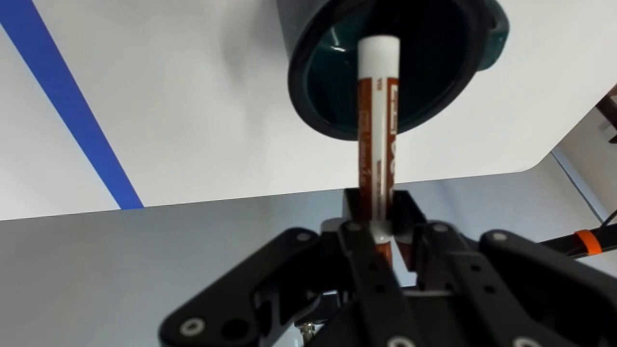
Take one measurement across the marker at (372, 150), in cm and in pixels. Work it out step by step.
True size ≈ 1.6 cm
Opposite edges: (359, 150), (395, 150)
Size in the image = 395 − 359 = 36 px
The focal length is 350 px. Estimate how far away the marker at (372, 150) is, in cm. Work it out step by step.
Depth = focal length × true size ÷ size in the image = 350 × 1.6 ÷ 36 = 15.6 cm
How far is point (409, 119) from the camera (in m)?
0.21
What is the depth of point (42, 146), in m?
0.30
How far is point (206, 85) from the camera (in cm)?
27.5
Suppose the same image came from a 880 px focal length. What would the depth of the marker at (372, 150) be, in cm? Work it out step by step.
Depth = focal length × true size ÷ size in the image = 880 × 1.6 ÷ 36 = 39.1 cm
